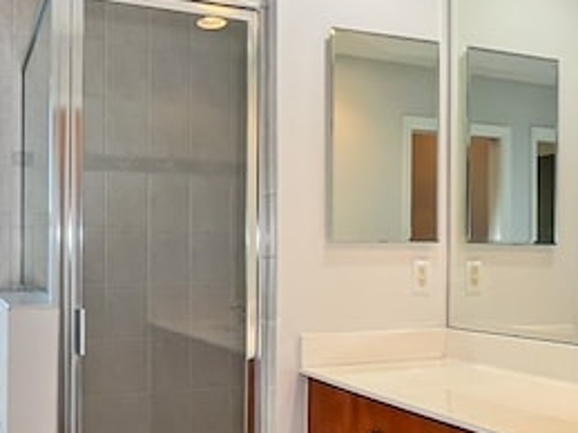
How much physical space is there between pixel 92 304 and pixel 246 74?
2.83 ft

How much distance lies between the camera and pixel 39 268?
6.52 feet

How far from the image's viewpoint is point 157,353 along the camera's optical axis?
6.27 feet

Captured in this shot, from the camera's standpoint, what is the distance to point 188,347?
1962 mm

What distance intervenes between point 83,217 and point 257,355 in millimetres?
686

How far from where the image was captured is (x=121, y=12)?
1863 mm

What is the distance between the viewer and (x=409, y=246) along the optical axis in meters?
2.19

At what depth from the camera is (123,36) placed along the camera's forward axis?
6.13ft

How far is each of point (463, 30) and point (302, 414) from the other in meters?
1.35

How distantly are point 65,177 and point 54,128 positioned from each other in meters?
0.15

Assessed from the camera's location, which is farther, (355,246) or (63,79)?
(355,246)

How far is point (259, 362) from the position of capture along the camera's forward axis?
1.97 m

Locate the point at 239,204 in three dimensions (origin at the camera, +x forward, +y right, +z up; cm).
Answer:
(202, -17, 3)

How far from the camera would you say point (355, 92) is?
211 cm

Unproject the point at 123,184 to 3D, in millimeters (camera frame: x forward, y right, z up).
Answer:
(1849, -501, 94)

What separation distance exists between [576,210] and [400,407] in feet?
2.67

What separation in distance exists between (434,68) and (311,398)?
116 cm

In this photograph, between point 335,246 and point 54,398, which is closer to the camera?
point 54,398

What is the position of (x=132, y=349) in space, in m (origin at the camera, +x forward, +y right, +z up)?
(1.86, -0.48, -0.41)

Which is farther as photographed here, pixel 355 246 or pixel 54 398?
pixel 355 246

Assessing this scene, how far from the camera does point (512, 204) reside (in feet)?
7.09
